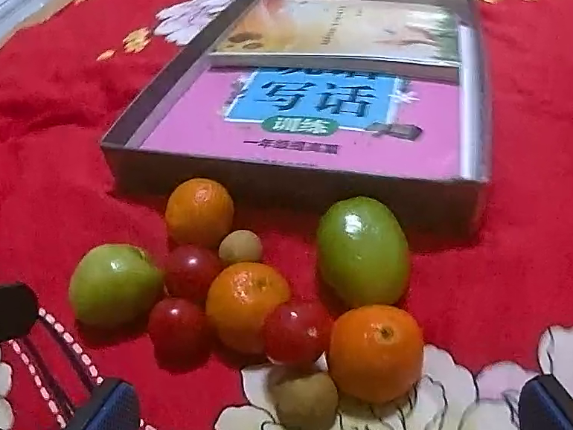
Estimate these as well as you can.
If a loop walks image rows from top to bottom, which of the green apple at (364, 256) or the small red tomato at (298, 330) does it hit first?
the green apple

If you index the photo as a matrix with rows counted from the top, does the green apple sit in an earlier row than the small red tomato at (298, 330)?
yes

